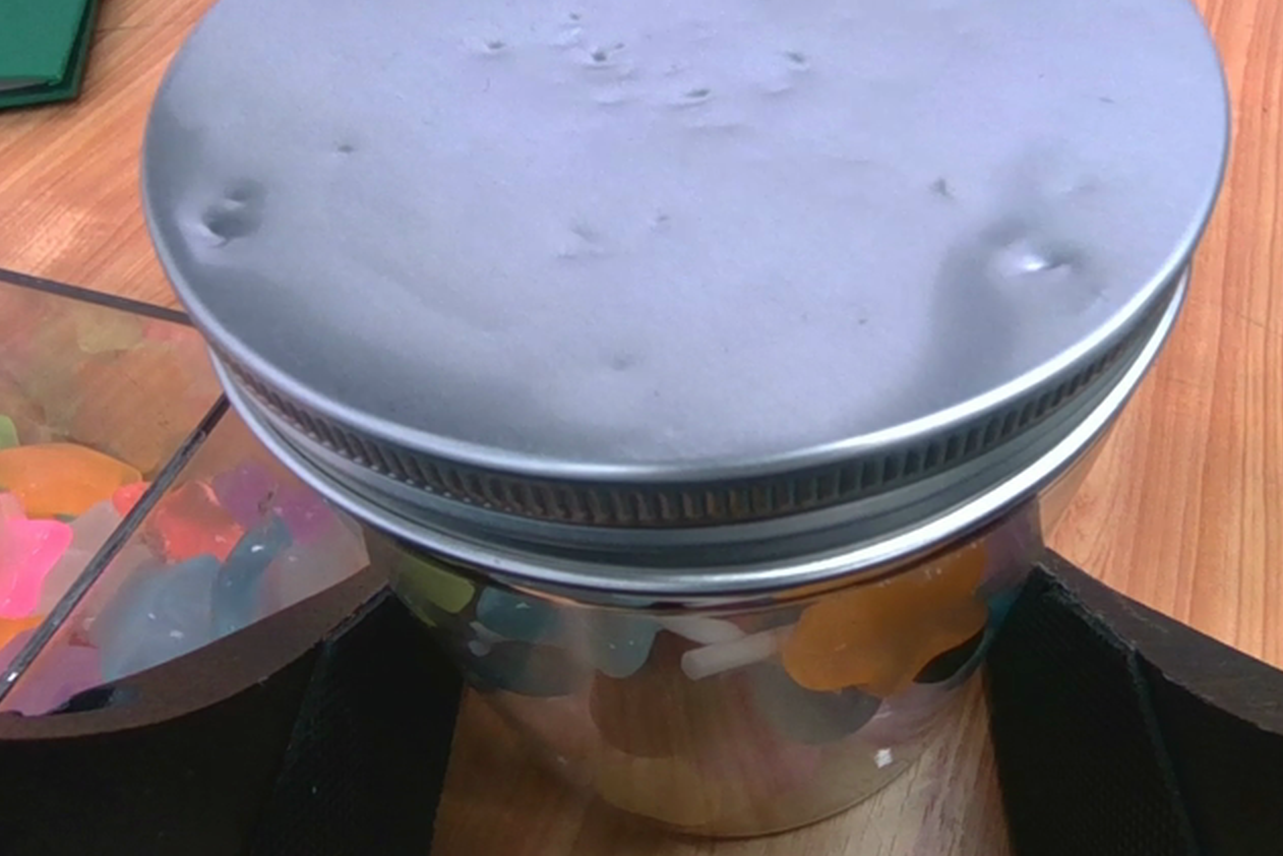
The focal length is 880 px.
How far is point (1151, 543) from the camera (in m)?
0.154
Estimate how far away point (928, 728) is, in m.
0.121
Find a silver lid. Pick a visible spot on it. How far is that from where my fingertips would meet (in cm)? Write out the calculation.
Where the fingertips would meet: pixel (727, 540), depth ≈ 14.9 cm
Silver lid: pixel (674, 228), depth ≈ 5.8 cm
Forward = object depth − fingertip depth = 5.8 − 14.9 = -9.1 cm
Right of the fingertips ≈ -0.3 cm
Down from the fingertips ≈ -3.2 cm
Total distance = √(forward² + right² + down²) = √((-9.1)² + (-0.3)² + (-3.2)²) = 9.7 cm
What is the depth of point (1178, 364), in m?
0.177
